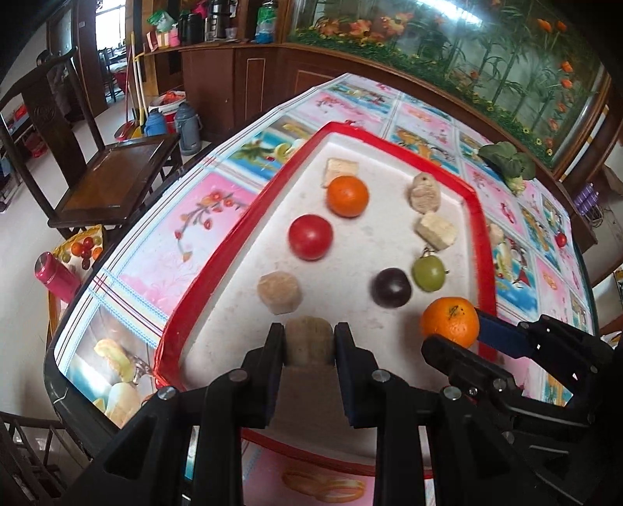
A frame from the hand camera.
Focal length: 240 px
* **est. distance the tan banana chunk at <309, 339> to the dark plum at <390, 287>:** 0.071 metres
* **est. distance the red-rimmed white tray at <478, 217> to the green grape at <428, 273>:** 0.123 metres
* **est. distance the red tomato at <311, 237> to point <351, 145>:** 0.166 metres
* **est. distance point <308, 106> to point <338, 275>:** 0.278 metres
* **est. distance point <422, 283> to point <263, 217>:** 0.129 metres
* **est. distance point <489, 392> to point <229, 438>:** 0.099 metres
